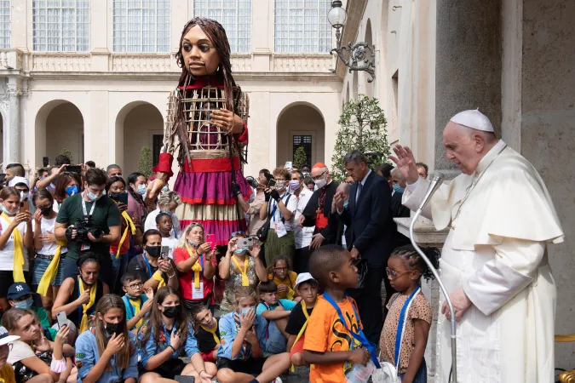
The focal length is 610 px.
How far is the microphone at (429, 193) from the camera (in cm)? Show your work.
Edges: (441, 172), (419, 209)
Actual size parallel to the image plane ≈ 21.8 cm
Size in pixels = √((441 − 419)² + (209 − 172)²) = 43 px
Distance = focal length × actual size ÷ size in pixels = 610 × 21.8 ÷ 43 = 309.3 cm
